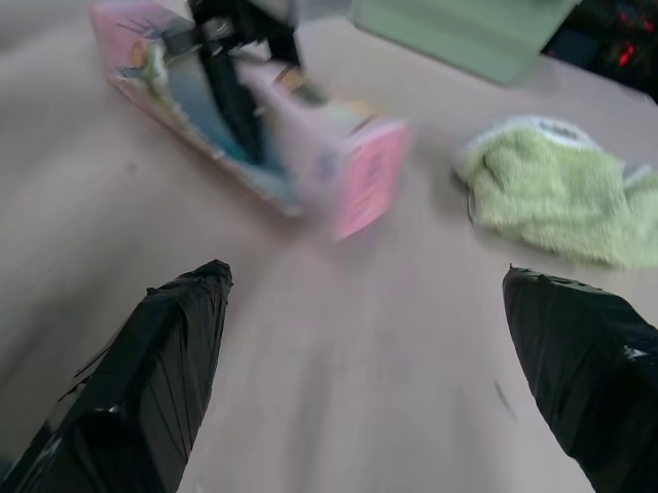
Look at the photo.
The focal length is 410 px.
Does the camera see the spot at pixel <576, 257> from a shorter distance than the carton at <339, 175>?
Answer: No
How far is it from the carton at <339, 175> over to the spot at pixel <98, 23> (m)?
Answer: 0.213 m
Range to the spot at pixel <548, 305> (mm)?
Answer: 82 mm
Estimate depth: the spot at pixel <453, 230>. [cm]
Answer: 30.8 cm
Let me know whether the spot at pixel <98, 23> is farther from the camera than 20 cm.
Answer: Yes
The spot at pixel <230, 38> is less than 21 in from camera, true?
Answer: Yes
